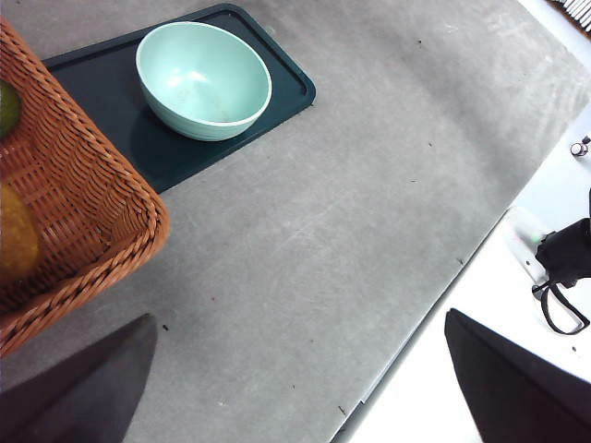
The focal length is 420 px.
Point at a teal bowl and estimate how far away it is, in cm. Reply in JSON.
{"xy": [204, 77], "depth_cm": 43.5}
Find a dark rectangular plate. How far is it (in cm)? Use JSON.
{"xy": [278, 92], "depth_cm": 48.2}
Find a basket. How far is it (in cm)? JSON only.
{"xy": [75, 212], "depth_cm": 33.5}
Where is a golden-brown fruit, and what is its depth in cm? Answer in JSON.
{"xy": [14, 244], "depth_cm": 26.8}
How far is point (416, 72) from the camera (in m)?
0.60
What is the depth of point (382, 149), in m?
0.51
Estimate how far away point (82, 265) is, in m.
0.32
